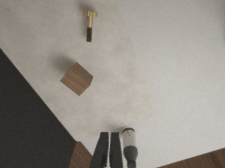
**Question:** Let me know the depth of the bolt near (89, 23).
**Answer:** 16.3 inches.

**Question:** Let me know the depth of the block near (77, 79).
**Answer:** 17.2 inches.

**Question:** Let me know the depth of the bottle near (129, 147).
**Answer:** 19.7 inches.

**Question:** Let me know the depth of the point at (9, 48).
**Answer:** 18.9 inches.

**Question:** Let me know the depth of the point at (40, 84).
**Answer:** 20.7 inches.

**Question:** Let me know the depth of the point at (167, 23).
**Answer:** 16.9 inches.

